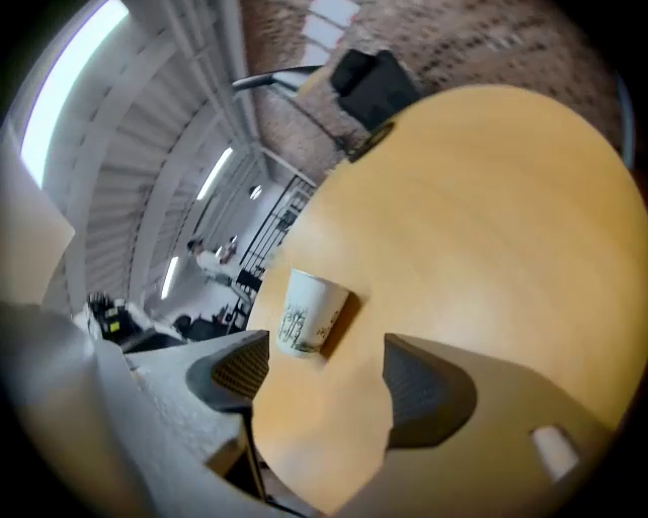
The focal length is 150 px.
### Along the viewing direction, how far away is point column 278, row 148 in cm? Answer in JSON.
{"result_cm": 342.4}

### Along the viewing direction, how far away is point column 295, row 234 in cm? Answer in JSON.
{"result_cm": 66.8}

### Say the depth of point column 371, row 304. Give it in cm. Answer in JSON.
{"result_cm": 15.7}

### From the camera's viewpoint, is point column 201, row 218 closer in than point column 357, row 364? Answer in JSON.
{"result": false}

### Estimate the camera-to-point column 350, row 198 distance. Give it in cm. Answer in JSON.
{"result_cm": 35.5}

